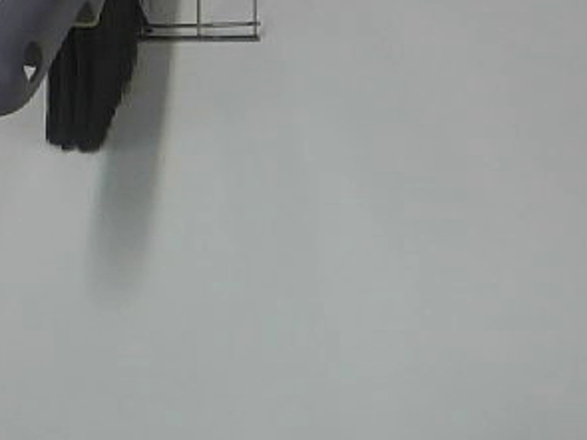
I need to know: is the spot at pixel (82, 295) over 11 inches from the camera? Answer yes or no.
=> Yes
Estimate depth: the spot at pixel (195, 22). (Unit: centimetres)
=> 66.4 centimetres
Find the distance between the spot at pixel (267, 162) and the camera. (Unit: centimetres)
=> 56.4 centimetres
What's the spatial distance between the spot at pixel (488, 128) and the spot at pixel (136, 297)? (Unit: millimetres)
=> 235 millimetres
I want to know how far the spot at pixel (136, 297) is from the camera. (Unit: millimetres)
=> 484 millimetres
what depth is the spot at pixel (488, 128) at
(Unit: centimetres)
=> 59.4 centimetres
